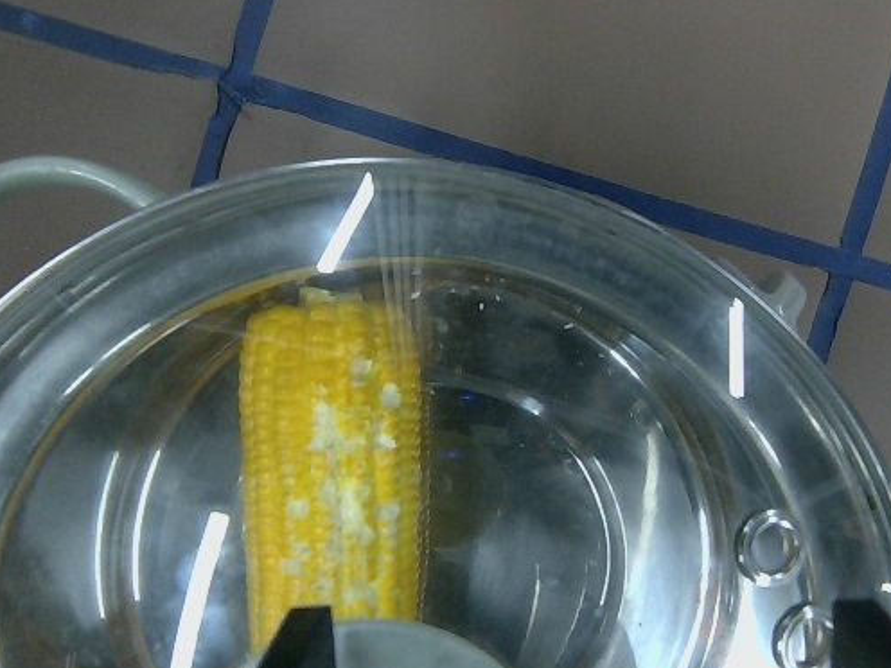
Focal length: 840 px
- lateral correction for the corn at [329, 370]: left
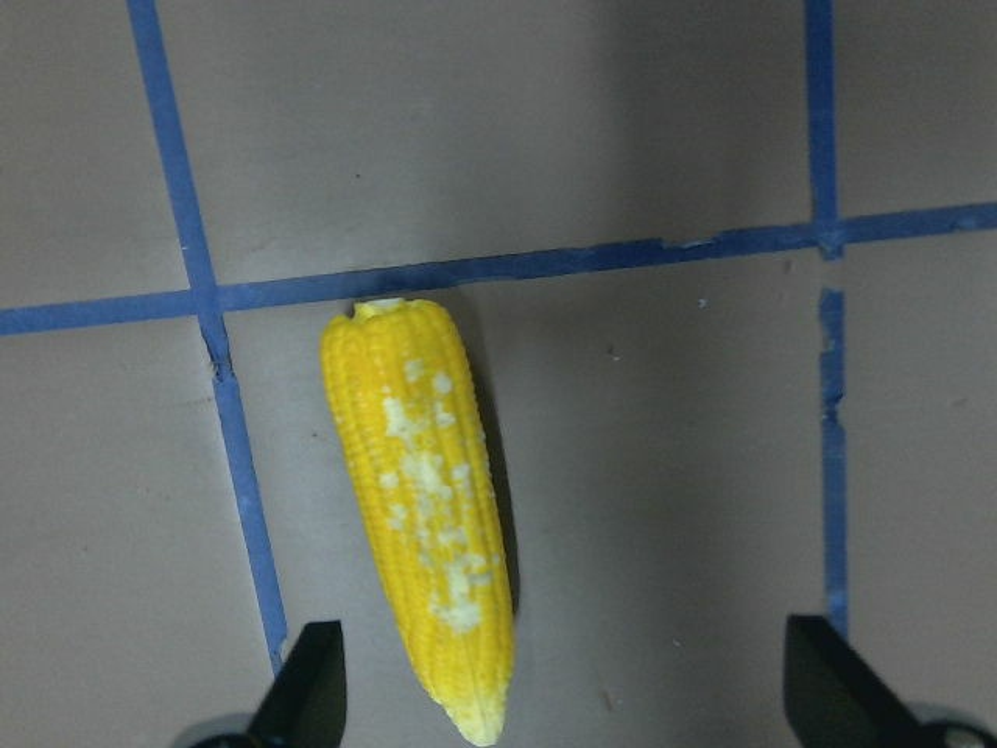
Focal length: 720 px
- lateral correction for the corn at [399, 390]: left
